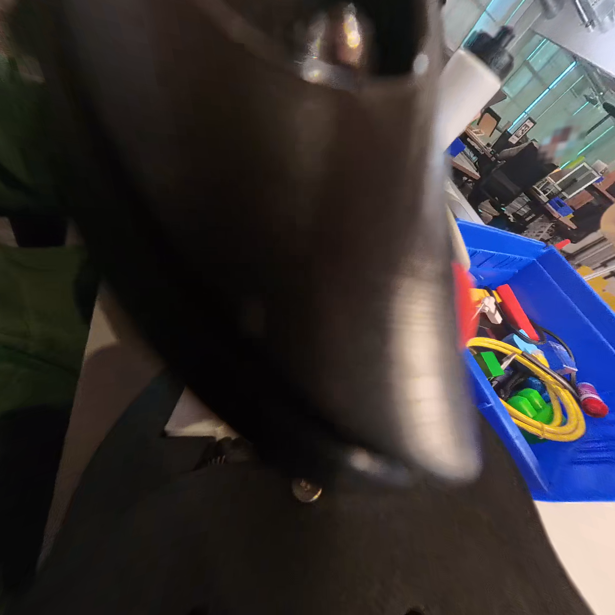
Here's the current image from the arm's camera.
Of the blue bin at 572,299 and point 605,464, which lies nearer to the camera?
=> Point 605,464.
Give an estimate of the distance between point 580,602 and point 473,102.
=> ~45.2 cm.
distance from camera to point 580,602?
=> ~4.1 cm.
What depth would a depth sensor at the camera report for point 480,117?
=> ~417.7 cm.
Is the separation between point 492,165 and the camera under 200 cm? Return a boolean.
=> False
From where the camera sits, does point 524,128 lie nearer than point 473,102? Return a boolean.
=> False
